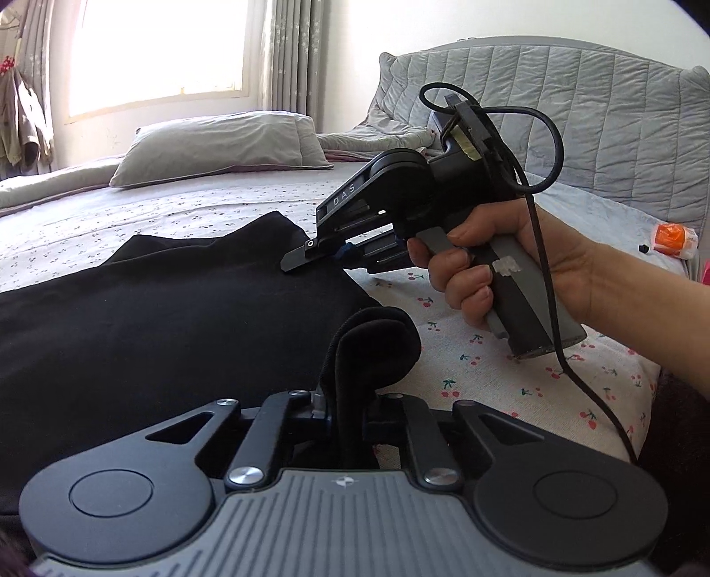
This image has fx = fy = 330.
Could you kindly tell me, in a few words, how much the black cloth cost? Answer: Sorry, I can't tell its price.
Depth check: which is nearer the camera, point 322,144 or the grey pillow at 222,147? Answer: grey pillow at 222,147
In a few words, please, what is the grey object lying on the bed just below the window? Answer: A grey pillow
Farther one, the curtain at 289,53 or the quilted grey headboard at 599,111? Answer: curtain
If I'm looking through this camera, how far away is the cherry-print bed sheet at 510,377 (cm)? Digits only. Answer: 17.2
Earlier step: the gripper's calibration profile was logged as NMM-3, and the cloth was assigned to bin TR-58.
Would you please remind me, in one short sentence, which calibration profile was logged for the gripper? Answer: The gripper's calibration profile was logged as NMM-3.
For this image, determine the depth of point 597,412. Give it in cm. Digits only. Answer: 14.2
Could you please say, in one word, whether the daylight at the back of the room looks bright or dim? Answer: Bright
